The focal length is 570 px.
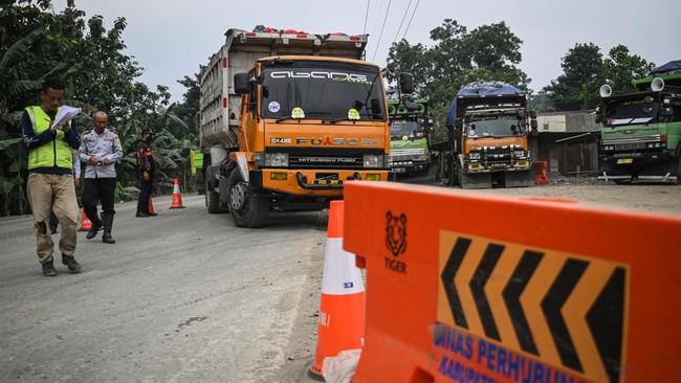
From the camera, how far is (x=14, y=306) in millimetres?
4969

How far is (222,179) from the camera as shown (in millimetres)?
11445

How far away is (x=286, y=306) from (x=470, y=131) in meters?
17.3

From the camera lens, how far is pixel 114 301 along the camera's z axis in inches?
199

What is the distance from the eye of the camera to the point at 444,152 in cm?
2856

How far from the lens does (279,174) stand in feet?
29.0

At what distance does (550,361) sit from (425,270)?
588 mm

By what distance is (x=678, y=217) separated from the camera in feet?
4.43

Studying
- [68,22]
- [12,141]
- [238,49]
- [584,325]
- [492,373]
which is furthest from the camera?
[68,22]

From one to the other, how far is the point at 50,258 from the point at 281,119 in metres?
3.96

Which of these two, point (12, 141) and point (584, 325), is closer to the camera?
point (584, 325)

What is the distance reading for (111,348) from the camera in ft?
12.5

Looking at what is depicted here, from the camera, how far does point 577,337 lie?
154 centimetres

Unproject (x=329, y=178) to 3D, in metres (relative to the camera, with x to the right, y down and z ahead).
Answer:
(-0.17, -0.21, 9.00)

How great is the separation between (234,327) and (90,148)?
5413 mm

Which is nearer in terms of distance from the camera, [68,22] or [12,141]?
[12,141]

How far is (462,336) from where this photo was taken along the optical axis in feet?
6.38

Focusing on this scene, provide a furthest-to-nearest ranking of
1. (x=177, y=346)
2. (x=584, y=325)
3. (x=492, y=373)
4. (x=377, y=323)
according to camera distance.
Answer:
(x=177, y=346), (x=377, y=323), (x=492, y=373), (x=584, y=325)

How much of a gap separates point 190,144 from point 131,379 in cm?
2587

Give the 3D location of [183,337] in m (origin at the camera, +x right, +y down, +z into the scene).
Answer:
(-1.10, 1.03, 4.02)

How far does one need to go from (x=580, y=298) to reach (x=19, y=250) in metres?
8.75

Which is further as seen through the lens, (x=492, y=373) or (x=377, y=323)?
(x=377, y=323)

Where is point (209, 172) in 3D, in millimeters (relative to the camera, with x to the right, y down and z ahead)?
(-3016, -445, 13133)
